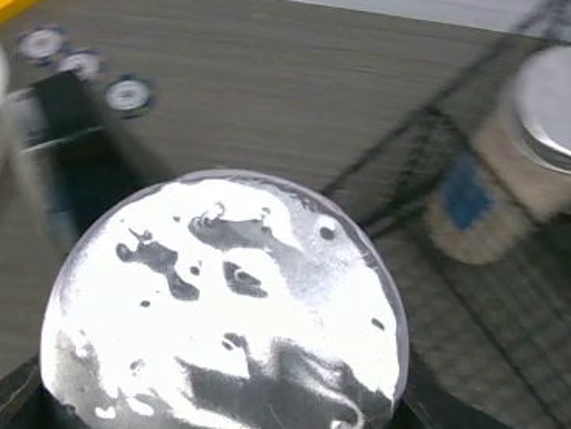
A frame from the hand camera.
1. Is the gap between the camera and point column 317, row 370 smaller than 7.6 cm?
Nope.
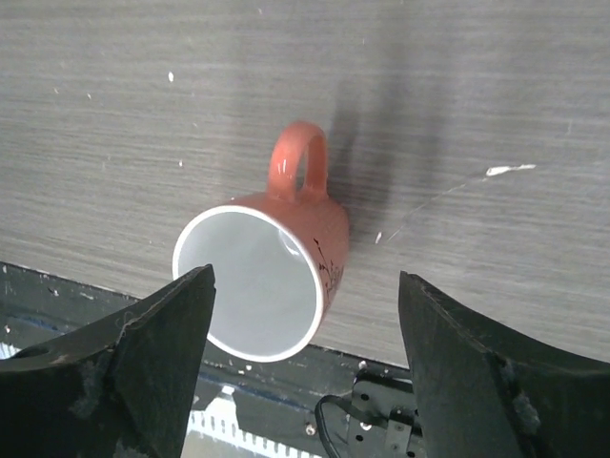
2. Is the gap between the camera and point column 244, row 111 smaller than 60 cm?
Yep.
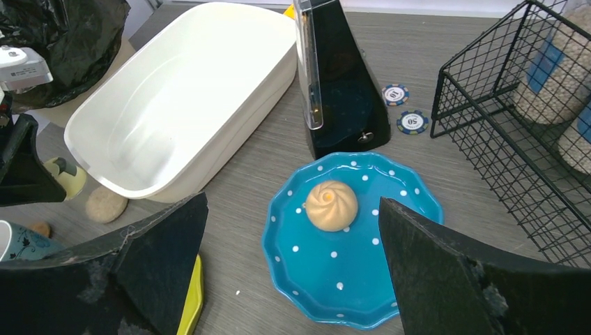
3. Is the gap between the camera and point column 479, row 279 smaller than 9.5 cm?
Yep.
